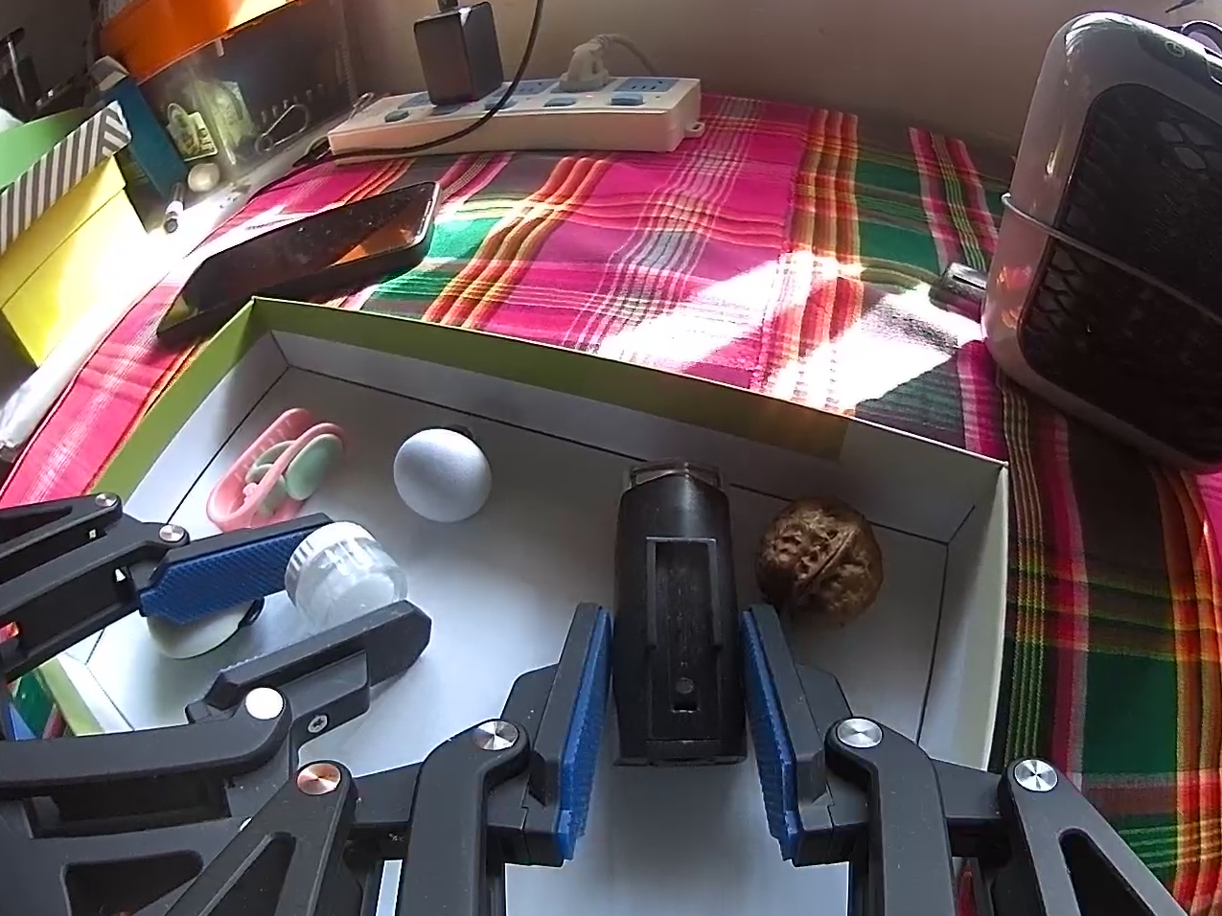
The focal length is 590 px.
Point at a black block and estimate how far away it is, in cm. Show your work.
Position in the image: (674, 612)
Edges: (613, 614), (738, 612)
Apparent span = sqrt((738 - 613)**2 + (614 - 612)**2) = 125 px
True span ~ 2.5 cm
Distance from the camera = focal length * true span / apparent span = 590 * 2.5 / 125 = 11.8 cm
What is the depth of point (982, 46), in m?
0.281
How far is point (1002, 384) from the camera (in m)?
0.179
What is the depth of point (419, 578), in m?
0.141
